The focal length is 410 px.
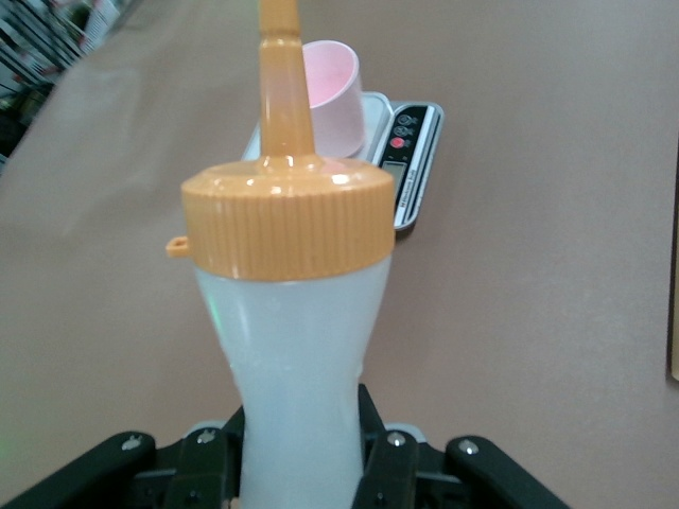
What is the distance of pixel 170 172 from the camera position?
0.524m

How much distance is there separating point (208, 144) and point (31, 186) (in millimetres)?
310

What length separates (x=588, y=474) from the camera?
27.2 cm

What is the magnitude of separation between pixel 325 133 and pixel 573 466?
1.025ft

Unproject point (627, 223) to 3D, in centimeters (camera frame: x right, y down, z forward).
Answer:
(23.2, -2.7, 33.0)

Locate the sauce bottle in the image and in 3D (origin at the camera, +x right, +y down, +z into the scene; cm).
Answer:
(298, 361), at (-1.0, 2.4, 9.4)

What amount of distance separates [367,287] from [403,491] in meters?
0.044

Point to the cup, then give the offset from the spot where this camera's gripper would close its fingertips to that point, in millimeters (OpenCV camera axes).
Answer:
[330,93], offset (1, -195, 177)

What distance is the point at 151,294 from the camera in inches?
17.81

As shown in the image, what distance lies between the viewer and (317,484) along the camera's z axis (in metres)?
0.112

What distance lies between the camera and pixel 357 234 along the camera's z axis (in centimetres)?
8.2

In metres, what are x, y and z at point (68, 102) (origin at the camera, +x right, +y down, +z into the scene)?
(-0.454, -0.256, 0.675)

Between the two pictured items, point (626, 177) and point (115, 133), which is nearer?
point (626, 177)

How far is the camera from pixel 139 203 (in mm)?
519

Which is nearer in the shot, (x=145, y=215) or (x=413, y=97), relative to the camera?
(x=413, y=97)

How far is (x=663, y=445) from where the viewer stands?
266 millimetres

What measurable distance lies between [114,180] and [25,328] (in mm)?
212

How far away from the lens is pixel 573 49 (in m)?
0.415

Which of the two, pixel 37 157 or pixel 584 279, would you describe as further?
pixel 37 157
